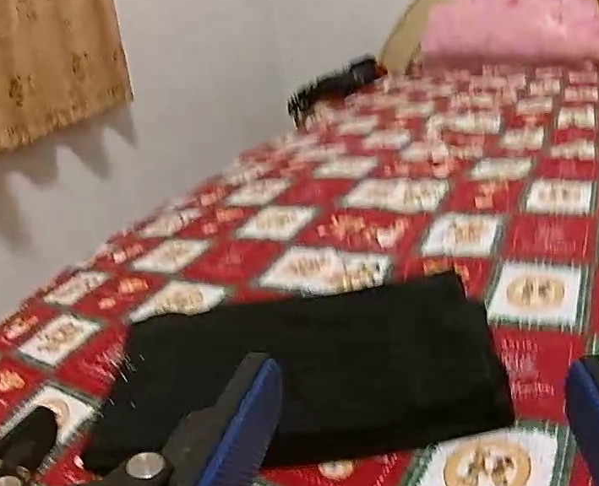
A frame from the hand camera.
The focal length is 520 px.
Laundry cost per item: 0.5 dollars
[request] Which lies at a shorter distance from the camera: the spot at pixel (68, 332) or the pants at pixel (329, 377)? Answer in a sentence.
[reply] The nearer one is the pants at pixel (329, 377).
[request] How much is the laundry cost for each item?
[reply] 0.5 dollars
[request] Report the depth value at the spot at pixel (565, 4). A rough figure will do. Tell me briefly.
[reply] Close to 1.3 m.
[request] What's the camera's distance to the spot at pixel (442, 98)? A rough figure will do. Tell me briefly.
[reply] Close to 1.2 m.
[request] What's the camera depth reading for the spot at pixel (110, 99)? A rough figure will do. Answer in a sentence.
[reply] It's 1.5 m away.
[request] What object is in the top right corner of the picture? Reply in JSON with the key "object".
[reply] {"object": "pink pillow"}
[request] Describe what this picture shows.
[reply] A gripper with blue-edged jaws is held over a folded black cloth on a bed with a red and white checked cover, with a pink pillow at the far end and a tan curtain on the left.
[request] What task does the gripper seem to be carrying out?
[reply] Folding a dark cloth
